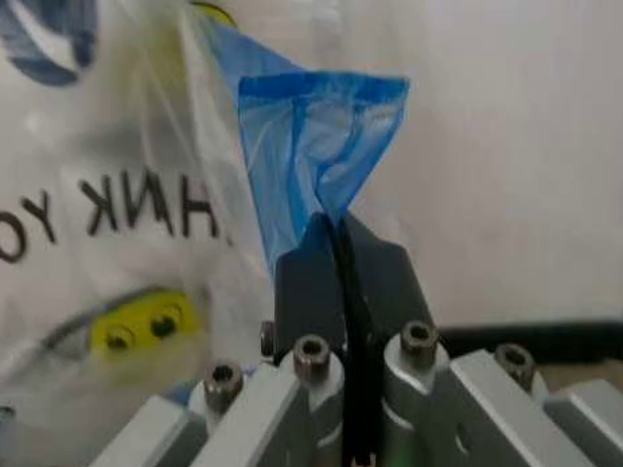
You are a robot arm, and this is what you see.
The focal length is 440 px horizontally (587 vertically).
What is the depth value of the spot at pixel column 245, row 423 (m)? 0.070
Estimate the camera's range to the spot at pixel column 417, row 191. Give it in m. 0.515
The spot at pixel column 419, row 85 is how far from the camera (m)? 0.466
